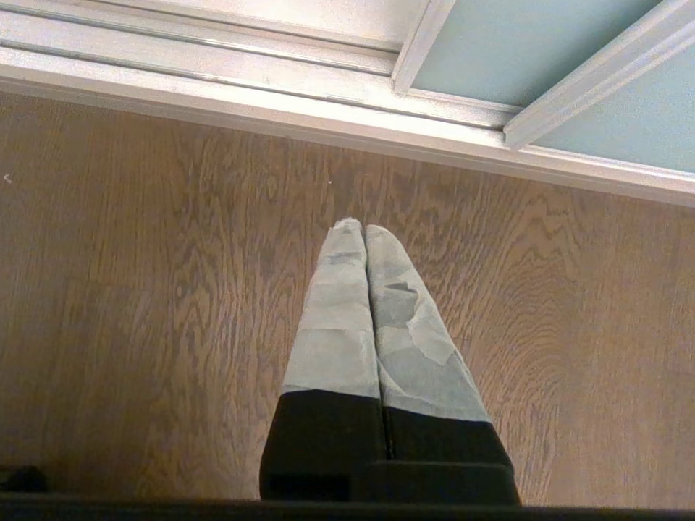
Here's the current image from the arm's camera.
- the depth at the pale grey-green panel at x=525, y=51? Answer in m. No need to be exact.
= 0.42
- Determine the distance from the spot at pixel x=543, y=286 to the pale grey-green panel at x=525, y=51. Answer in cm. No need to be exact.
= 34
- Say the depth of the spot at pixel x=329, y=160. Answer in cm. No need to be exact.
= 62
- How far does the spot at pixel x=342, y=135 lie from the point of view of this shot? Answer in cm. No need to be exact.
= 59
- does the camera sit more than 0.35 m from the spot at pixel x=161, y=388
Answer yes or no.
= yes
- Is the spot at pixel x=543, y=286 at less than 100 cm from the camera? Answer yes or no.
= yes
